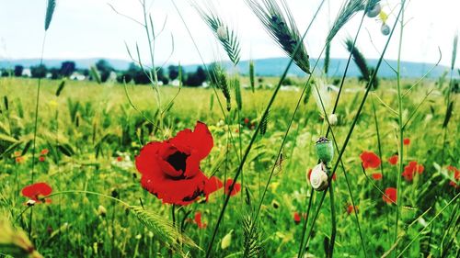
The distance between the lens and the red poppy flower seen at (x=177, y=166) is 23 in.
